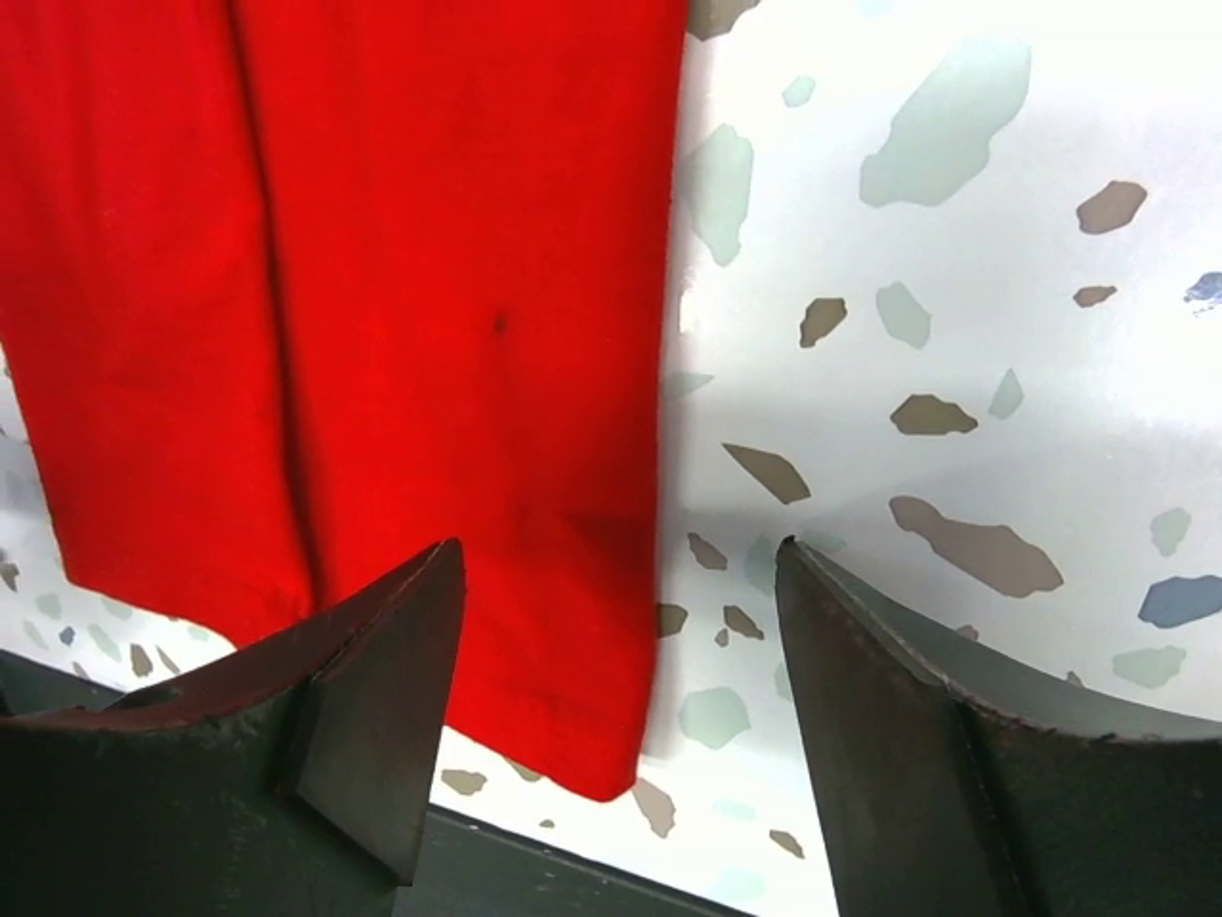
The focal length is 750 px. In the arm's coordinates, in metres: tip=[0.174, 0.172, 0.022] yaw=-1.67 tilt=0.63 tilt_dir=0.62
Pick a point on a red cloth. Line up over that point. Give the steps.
Red cloth: pixel (337, 249)
Going straight down, the gripper lands at: (643, 534)
Error right in the image ≈ -0.071 m
Error up in the image ≈ 0.054 m
Image right, in the arm's axes = (cos(yaw), sin(yaw)) = (cos(-1.67), sin(-1.67)) = (-0.099, -0.995)
Image up, in the arm's axes = (-sin(yaw), cos(yaw)) = (0.995, -0.099)
Move = error right · image right + error up · image up = -0.071 · (-0.099, -0.995) + 0.054 · (0.995, -0.099) = (0.061, 0.065) m
Target = tip + move = (0.174, 0.172) + (0.061, 0.065) = (0.235, 0.237) m
Length of the move = √(0.061² + 0.065²) = 0.089 m
Lined up before moving (within 0.02 m)? 0.089 ≥ 0.02, so no
